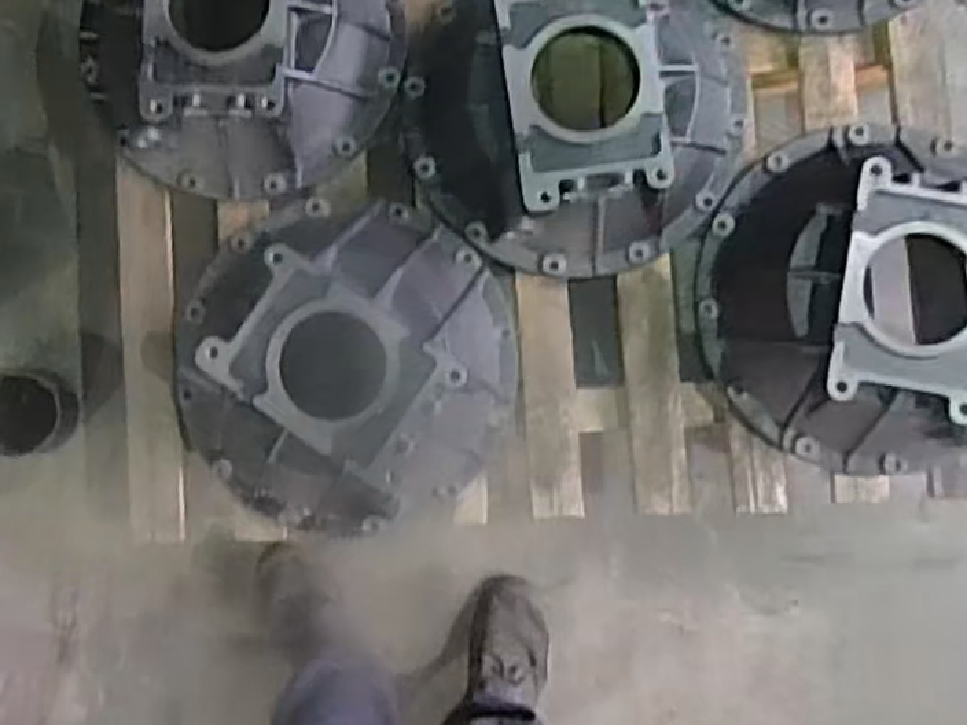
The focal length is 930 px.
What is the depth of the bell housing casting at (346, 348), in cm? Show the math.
Edges: (173, 372), (519, 372)
Physical span ≈ 39.0 cm
Span in the image = 519 − 173 = 346 px
Distance = focal length × physical span / span in the image = 930 × 39.0 / 346 = 104.8 cm
